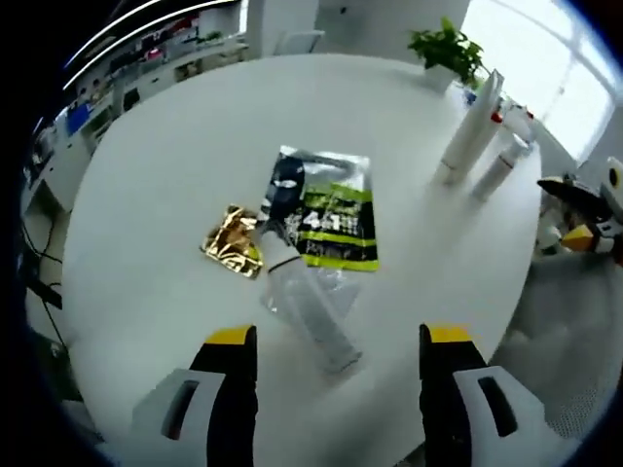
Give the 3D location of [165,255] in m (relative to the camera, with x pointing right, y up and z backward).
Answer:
(-0.172, -0.017, -0.162)

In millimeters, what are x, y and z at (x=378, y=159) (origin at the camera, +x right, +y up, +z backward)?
(66, 113, -271)

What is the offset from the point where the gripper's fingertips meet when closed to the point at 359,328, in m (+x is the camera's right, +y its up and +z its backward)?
(0.025, -0.022, -0.032)

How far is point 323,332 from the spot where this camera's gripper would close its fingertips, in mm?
10

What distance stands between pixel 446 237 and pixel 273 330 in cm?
20.6

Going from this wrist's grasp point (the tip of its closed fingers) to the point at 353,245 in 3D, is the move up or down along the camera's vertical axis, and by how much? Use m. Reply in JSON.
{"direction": "up", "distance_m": 0.044}

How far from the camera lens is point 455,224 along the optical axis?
229 mm

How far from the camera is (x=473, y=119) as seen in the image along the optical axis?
16.7cm

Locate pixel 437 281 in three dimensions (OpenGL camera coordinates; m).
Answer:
(0.106, -0.043, -0.185)

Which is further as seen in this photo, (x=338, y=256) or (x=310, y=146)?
(x=310, y=146)

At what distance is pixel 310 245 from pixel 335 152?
15.0 cm

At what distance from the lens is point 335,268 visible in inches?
7.13

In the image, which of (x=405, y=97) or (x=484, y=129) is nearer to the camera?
(x=484, y=129)

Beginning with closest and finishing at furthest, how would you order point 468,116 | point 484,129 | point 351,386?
point 351,386, point 468,116, point 484,129

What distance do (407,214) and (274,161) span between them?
6.91 inches

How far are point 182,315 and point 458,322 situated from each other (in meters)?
0.26

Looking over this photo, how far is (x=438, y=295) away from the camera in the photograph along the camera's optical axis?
0.18m

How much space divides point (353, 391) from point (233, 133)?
36.7 centimetres

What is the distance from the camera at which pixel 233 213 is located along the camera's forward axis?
19.6 cm

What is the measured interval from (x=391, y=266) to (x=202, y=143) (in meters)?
0.32

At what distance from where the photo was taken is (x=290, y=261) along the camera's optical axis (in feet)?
0.48

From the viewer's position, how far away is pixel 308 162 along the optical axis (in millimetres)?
245

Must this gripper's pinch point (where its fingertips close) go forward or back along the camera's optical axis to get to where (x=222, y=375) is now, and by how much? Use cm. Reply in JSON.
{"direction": "back", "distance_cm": 6.5}

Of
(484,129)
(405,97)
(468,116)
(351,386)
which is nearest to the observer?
(351,386)

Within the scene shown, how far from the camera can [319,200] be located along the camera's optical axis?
21.5cm

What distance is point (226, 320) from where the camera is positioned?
0.14 m

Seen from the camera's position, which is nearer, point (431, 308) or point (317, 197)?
point (431, 308)
